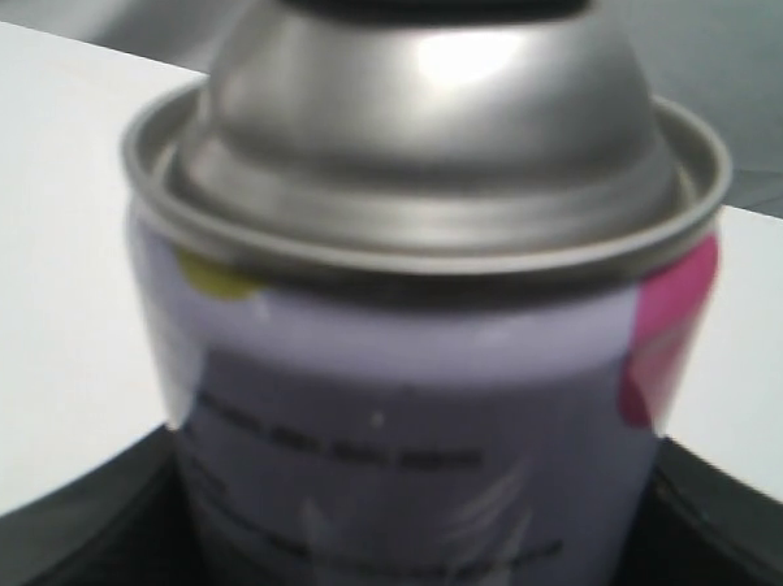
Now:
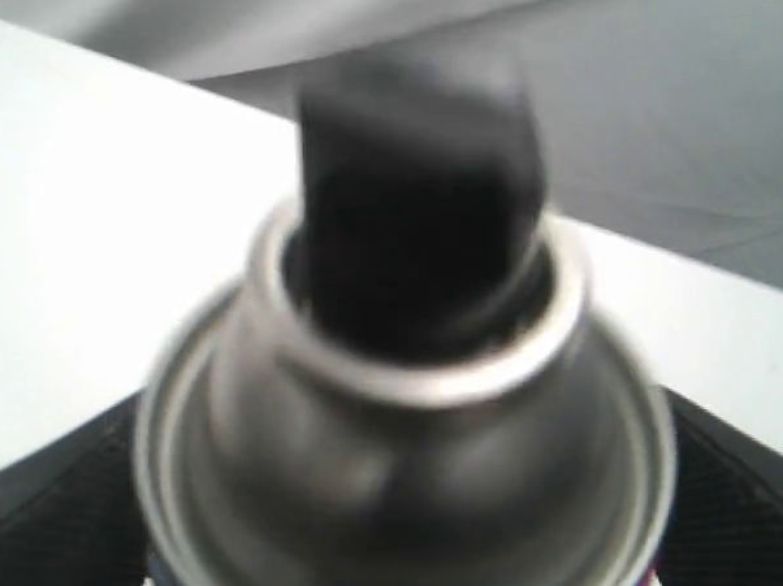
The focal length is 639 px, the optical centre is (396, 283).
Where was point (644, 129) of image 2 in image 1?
[663, 93]
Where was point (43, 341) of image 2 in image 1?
[54, 328]
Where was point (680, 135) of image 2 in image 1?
[701, 97]
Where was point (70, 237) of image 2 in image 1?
[79, 226]
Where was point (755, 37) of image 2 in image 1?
out of view
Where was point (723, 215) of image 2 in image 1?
[751, 177]
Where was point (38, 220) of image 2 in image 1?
[46, 211]
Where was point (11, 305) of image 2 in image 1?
[20, 295]
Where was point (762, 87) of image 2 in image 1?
out of view
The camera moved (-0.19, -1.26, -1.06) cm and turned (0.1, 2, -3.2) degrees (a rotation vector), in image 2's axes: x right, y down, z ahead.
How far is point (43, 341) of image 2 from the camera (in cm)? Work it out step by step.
Same point in image 1: (54, 328)
Lens distortion: small
Without the rotation = (54, 328) rotated by (-0.1, -2, 3.2) degrees = (23, 310)
Parallax in y = 310 − 341 = -31 px
Pixels from centre = 310 − 283 = 27 px
Depth = (focal length × move down − pixels from centre × move ahead) ÷ parallax = (639 × (-1.26) − 27 × (-1.06)) ÷ (-31) = (-805.14 − (-28.62)) ÷ (-31) = -776.52 ÷ (-31) = 25.0 cm
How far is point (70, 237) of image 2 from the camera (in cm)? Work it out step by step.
Same point in image 1: (79, 226)
Lens distortion: small
Without the rotation = (79, 226) rotated by (-0.1, -2, 3.2) degrees = (55, 208)
Parallax in y = 208 − 237 = -29 px
Pixels from centre = 208 − 283 = -75 px
Depth = (focal length × move down − pixels from centre × move ahead) ÷ parallax = (639 × (-1.26) − (-75) × (-1.06)) ÷ (-29) = (-805.14 − 79.5) ÷ (-29) = -884.64 ÷ (-29) = 30.5 cm
